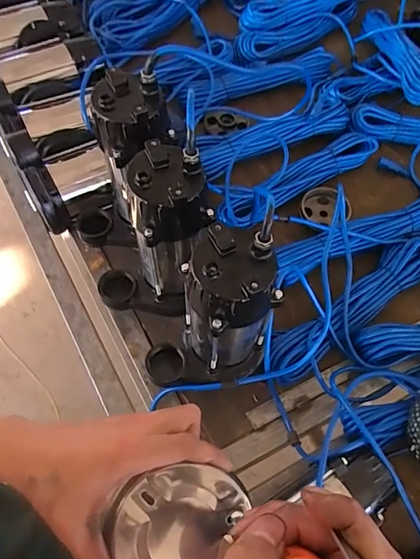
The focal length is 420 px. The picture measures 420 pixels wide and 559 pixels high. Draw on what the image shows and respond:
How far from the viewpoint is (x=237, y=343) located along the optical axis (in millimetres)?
557

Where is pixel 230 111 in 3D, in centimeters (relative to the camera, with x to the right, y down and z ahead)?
(4.2, -32.6, 86.0)

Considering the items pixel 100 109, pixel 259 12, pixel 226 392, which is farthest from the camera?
pixel 259 12

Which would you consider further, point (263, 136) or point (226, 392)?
point (263, 136)

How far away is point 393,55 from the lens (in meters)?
0.91

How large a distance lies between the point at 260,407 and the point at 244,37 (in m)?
0.81

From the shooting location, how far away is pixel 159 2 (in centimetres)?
101.2

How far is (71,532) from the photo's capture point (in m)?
0.28

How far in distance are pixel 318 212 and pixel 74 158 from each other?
1.423ft

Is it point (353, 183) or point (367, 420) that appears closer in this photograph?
point (367, 420)

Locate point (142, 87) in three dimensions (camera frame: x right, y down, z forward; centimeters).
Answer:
(-7.9, -22.7, 53.1)

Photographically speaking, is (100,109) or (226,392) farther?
(226,392)

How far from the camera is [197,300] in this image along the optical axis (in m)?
0.42

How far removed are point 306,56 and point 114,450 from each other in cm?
93.9

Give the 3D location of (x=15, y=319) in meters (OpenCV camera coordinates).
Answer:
(-0.706, 0.155, 1.587)

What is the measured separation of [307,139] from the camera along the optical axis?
2.777 feet

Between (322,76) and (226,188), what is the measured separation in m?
0.43

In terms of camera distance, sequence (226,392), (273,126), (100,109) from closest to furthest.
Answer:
(100,109), (226,392), (273,126)

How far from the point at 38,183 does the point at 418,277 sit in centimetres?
62.4

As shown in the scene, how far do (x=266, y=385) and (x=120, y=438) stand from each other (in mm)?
355

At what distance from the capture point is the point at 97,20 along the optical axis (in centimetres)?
94.0

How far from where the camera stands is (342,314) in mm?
637

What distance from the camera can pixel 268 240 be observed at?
1.334ft
